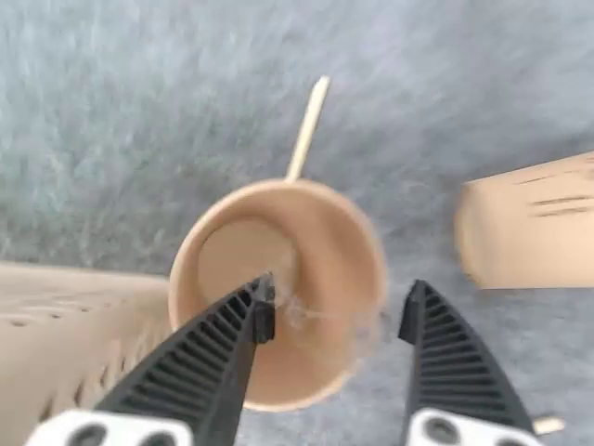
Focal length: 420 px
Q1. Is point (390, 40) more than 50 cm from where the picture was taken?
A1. No

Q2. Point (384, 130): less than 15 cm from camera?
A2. No

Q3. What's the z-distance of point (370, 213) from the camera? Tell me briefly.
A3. 23.2 cm or so.

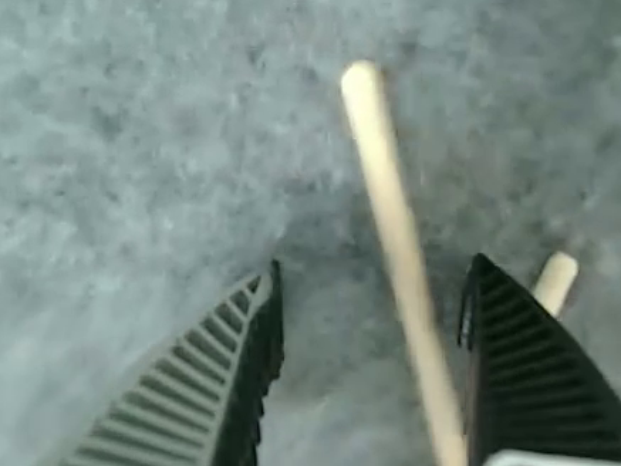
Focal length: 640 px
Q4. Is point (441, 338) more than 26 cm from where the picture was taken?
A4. No

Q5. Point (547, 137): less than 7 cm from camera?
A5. No

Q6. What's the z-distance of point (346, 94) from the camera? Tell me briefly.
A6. 11.4 cm or so.

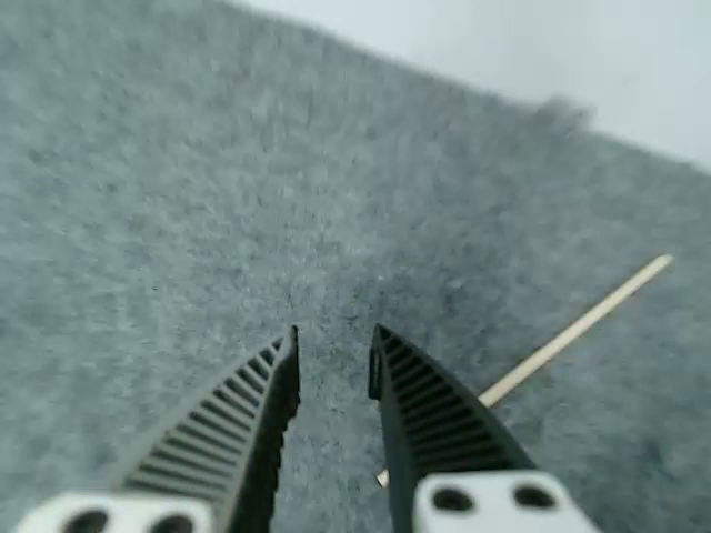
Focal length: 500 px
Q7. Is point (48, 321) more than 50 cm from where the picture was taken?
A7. No

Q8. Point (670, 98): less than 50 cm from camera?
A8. Yes

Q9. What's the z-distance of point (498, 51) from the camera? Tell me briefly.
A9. 28.0 cm or so.

